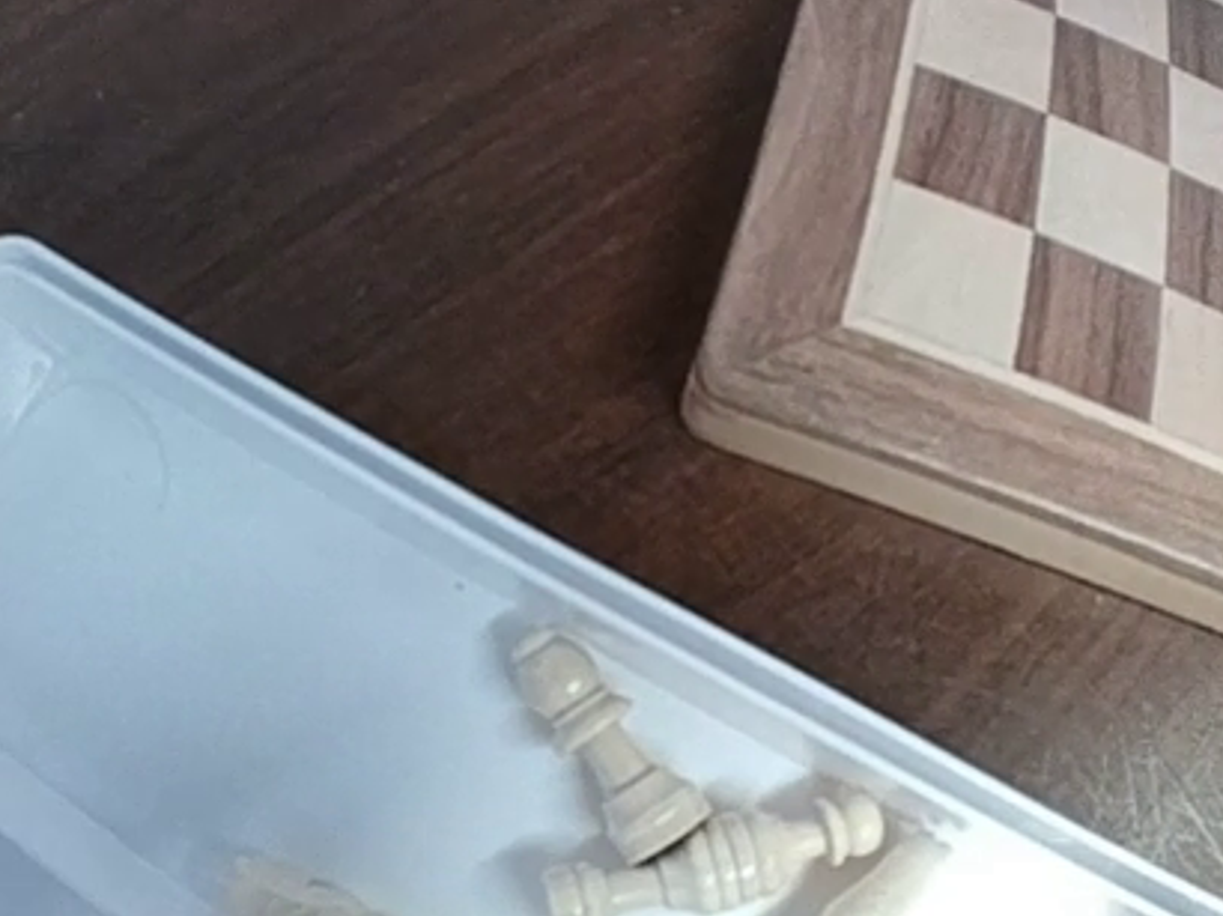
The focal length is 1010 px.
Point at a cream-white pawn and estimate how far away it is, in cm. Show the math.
Location: (651, 810)
Edge pixels: (519, 647), (676, 842)
Apparent size = sqrt((676 - 519)**2 + (842 - 647)**2) = 250 px
Physical size ~ 4.2 cm
Distance from the camera = focal length * physical size / apparent size = 1010 * 4.2 / 250 = 17.0 cm
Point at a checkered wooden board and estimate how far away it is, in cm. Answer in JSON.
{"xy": [1135, 237], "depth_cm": 16.7}
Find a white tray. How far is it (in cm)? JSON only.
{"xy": [114, 625], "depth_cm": 18.2}
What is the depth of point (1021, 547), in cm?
17.2
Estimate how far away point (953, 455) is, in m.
0.159
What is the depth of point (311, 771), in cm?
17.4
